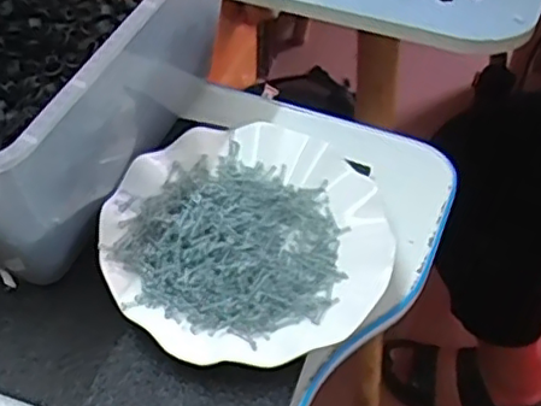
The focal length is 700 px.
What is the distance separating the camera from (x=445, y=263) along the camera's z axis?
874 millimetres

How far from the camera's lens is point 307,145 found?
50.5cm

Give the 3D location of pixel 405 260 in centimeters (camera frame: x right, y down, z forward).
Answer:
(9.3, 4.0, 48.6)

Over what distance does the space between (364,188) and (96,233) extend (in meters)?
0.182

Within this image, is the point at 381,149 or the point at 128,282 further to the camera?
the point at 381,149

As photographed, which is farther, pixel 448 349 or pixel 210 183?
pixel 448 349

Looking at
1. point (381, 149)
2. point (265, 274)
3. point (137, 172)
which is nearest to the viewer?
point (265, 274)

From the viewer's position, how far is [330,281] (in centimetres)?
44.2

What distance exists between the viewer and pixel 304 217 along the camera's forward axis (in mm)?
480

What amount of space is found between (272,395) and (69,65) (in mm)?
296

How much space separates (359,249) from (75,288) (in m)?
0.186

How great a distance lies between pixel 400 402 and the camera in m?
1.095

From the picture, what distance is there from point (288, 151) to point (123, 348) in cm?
18.4

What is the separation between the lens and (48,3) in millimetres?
599

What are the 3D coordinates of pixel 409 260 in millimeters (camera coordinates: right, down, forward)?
(96, 40, 488)

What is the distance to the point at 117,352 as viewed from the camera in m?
0.417

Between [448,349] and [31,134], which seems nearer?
[31,134]

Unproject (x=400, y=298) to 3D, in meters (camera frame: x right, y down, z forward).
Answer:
(0.086, 0.063, 0.468)

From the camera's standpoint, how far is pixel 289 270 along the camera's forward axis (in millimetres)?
445

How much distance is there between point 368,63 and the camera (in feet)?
2.265

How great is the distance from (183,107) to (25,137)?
24.5cm

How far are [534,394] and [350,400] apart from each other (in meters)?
0.270

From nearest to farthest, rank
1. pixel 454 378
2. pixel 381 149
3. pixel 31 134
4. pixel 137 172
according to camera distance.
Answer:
pixel 31 134 → pixel 137 172 → pixel 381 149 → pixel 454 378
